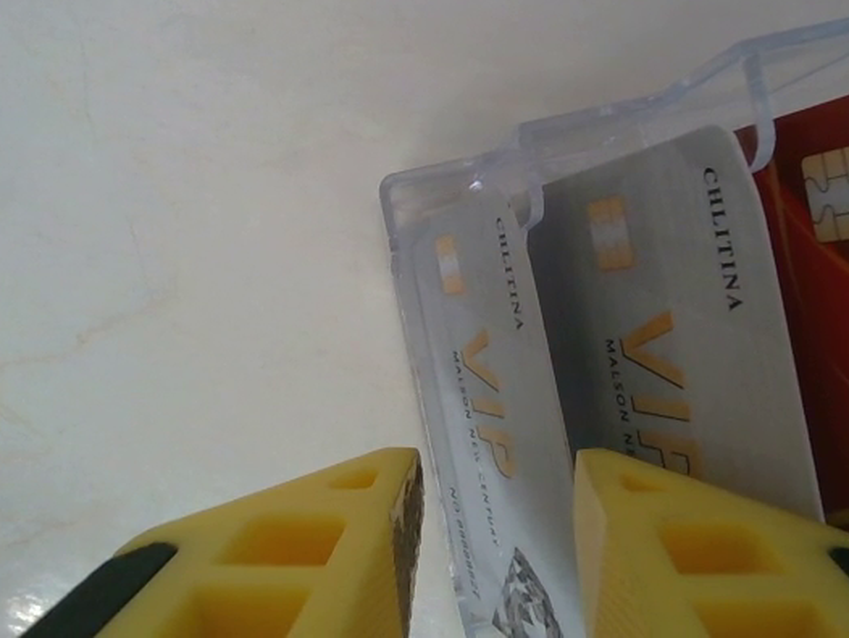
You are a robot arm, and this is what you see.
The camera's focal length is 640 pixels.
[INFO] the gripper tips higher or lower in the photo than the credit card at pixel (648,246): Lower.
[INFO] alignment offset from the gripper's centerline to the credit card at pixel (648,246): Right 20 millimeters; up 35 millimeters.
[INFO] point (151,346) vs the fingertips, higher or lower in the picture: Higher.
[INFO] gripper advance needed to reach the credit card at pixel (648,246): 8 millimeters.
